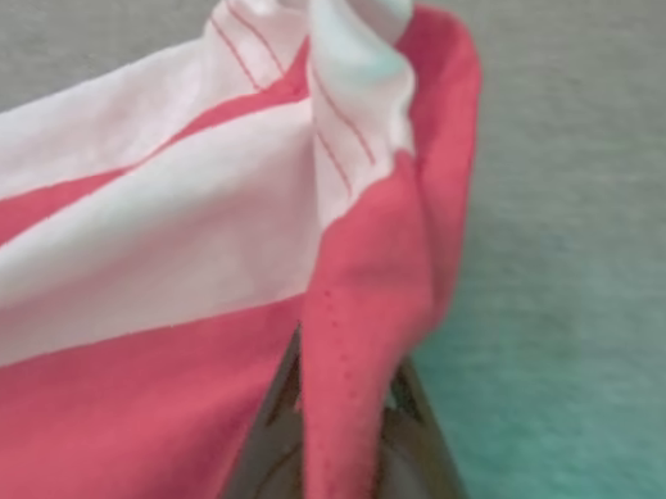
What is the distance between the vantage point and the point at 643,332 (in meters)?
0.100

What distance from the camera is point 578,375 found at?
9.8 centimetres

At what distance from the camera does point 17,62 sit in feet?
0.465

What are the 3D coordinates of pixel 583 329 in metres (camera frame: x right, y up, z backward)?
(0.040, -0.013, -0.102)

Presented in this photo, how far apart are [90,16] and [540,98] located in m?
0.102

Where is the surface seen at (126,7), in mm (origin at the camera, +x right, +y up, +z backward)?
(-48, 56, -148)

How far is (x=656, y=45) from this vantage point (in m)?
0.128

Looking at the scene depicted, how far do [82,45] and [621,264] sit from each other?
12.0cm

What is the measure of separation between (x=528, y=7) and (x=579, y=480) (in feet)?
0.317

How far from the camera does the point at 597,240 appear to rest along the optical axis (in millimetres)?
108

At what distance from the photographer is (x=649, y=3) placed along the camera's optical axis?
0.439ft

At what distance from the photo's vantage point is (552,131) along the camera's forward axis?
12.0cm

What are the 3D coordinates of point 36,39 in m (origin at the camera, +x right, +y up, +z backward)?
(-0.067, 0.048, -0.145)

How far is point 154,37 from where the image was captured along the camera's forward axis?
14.2 centimetres

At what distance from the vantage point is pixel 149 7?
5.80 inches
